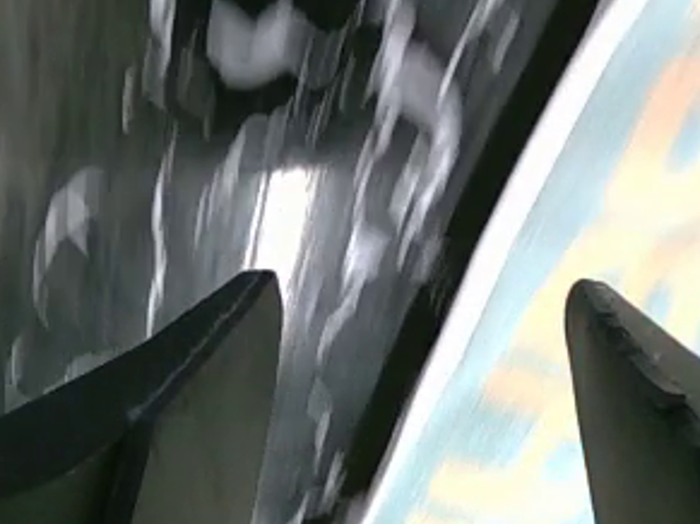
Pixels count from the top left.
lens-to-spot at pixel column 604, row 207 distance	19.8 cm
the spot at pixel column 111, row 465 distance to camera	7.9 cm
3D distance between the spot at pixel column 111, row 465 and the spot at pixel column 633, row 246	15.0 cm
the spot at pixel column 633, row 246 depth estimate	20.3 cm
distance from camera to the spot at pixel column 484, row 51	17.9 cm
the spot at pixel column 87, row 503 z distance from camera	7.4 cm
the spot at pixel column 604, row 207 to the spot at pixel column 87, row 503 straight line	14.8 cm
